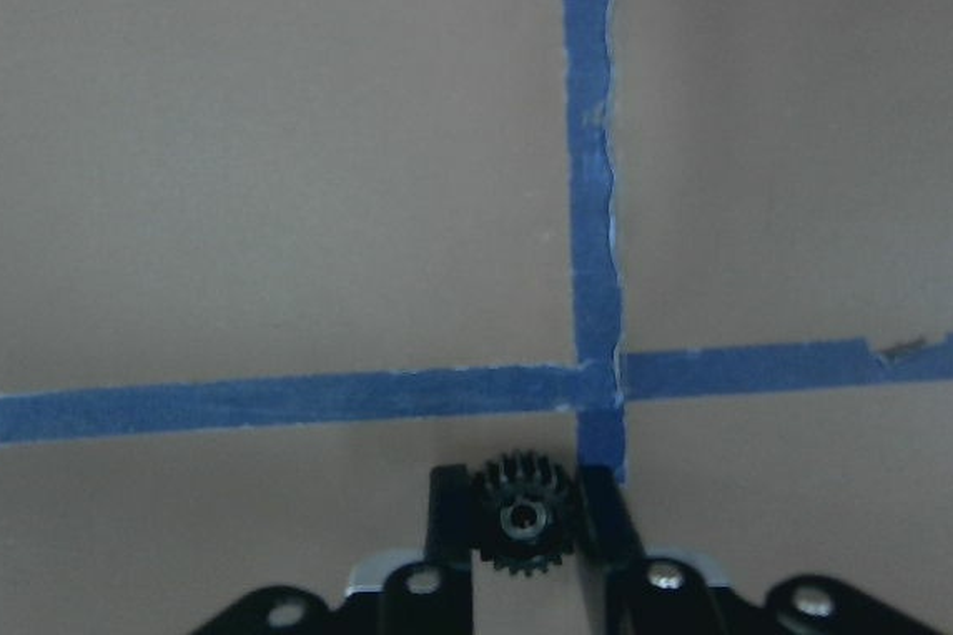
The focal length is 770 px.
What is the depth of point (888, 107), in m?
0.151
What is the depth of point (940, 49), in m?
0.150
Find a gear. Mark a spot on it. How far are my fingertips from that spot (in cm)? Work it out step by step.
Where the fingertips would meet: at (520, 515), depth ≈ 16.0 cm
Gear: at (524, 489), depth ≈ 14.7 cm
Ahead = object depth − fingertip depth = 14.7 − 16.0 = -1.3 cm
Right of the fingertips ≈ 0.0 cm
Down from the fingertips ≈ -1.0 cm
Total distance = √(ahead² + right² + down²) = √((-1.3)² + 0.0² + (-1.0)²) = 1.6 cm
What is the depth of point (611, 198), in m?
0.151
